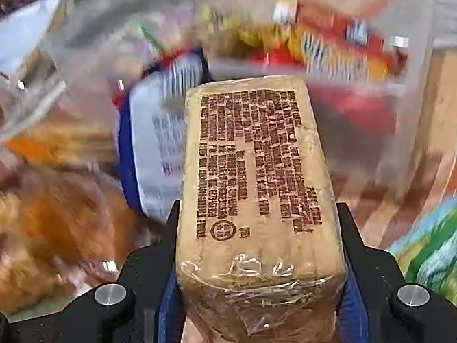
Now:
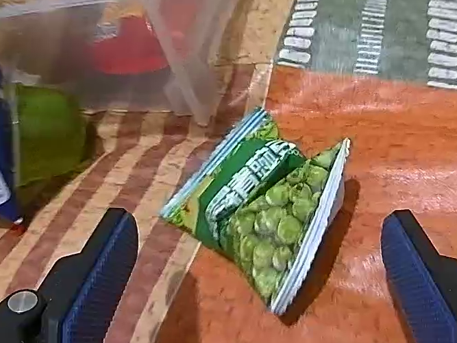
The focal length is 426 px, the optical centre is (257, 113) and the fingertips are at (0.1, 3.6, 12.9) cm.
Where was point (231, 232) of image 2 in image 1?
[445, 287]
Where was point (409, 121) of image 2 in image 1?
out of view
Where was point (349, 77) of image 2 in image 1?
out of view
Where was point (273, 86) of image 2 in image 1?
[456, 173]
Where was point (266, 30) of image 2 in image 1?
[450, 123]
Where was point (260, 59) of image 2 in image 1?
[447, 149]
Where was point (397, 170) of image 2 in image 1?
out of view
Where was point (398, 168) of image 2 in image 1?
out of view
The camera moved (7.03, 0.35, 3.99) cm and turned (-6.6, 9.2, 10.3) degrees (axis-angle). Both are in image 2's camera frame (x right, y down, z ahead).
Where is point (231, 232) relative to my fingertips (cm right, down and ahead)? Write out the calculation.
Same point in image 1: (445, 287)
Lens distortion: too large to triangulate
Depth ≈ 13.1 cm
Right of the camera = (x − centre x) × depth ÷ focal length = (231 − 257) × 13.1 ÷ 426 = -0.8 cm
Down from the camera = (y − centre y) × depth ÷ focal length = (232 − 113) × 13.1 ÷ 426 = 3.7 cm
From the fingertips = (right, down, depth) − fingertips = (-0.8, 3.7, 13.1) − (0.1, 3.6, 12.9) = (-0.9, 0.1, 0.2) cm
Between the fingers? yes
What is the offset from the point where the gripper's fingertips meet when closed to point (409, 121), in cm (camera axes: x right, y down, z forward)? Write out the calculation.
Same point in image 1: out of view, so can't triangulate
Depth ≈ 17.1 cm
Right of the camera ≈ 6.4 cm
Down from the camera ≈ 0.3 cm
From the fingertips = (right, down, depth) − fingertips = (6.4, 0.3, 17.1) − (0.1, 3.6, 12.9) = (6.3, -3.3, 4.2) cm
Between the fingers? no
